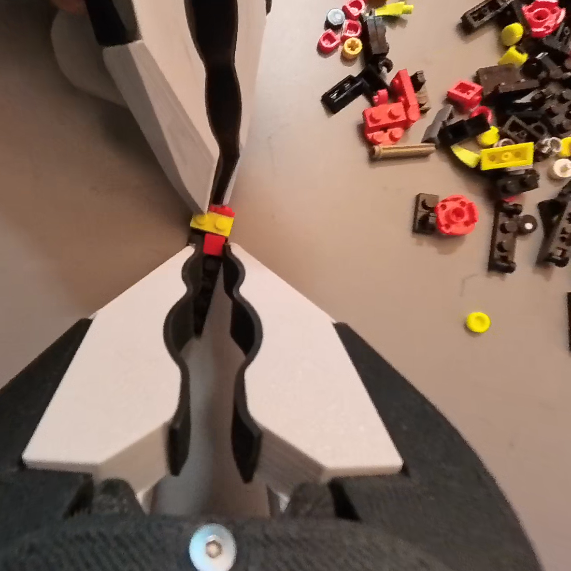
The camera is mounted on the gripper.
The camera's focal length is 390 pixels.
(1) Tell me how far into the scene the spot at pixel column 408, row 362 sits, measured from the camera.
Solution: 170 mm
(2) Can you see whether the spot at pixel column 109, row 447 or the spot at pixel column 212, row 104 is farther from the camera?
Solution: the spot at pixel column 212, row 104
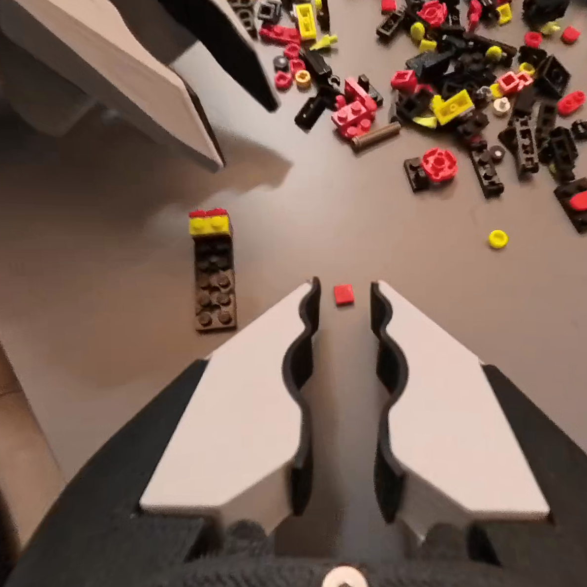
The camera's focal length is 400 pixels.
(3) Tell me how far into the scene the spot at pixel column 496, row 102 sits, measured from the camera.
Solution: 191 mm
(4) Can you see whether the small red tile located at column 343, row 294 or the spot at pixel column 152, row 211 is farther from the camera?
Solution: the spot at pixel column 152, row 211
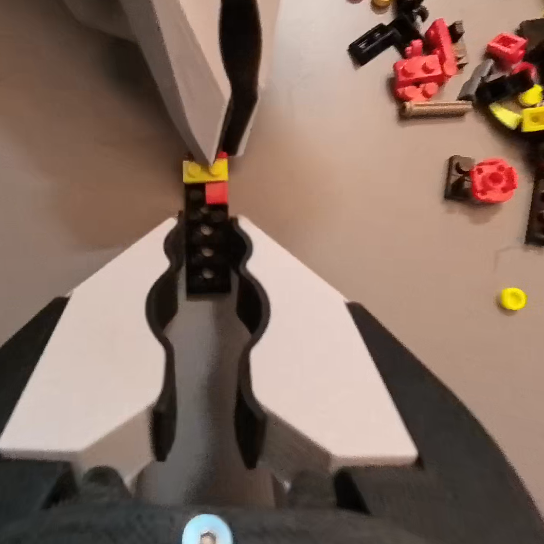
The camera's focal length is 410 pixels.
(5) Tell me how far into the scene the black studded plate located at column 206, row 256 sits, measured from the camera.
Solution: 148 mm
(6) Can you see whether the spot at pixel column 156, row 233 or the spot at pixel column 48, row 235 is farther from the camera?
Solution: the spot at pixel column 48, row 235
